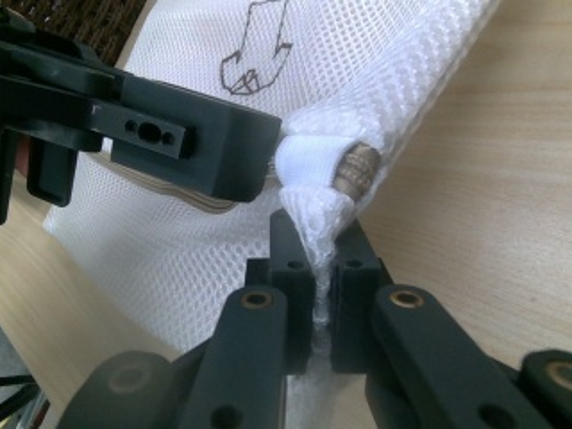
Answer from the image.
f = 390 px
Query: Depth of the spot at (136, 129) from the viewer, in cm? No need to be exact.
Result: Roughly 9 cm.
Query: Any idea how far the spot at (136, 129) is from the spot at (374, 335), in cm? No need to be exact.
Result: Roughly 7 cm.
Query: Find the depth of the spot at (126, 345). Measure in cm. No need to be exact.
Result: Roughly 21 cm.
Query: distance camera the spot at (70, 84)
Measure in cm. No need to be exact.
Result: Roughly 9 cm.
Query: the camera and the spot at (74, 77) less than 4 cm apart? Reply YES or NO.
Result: NO.
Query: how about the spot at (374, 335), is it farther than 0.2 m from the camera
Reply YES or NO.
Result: NO.
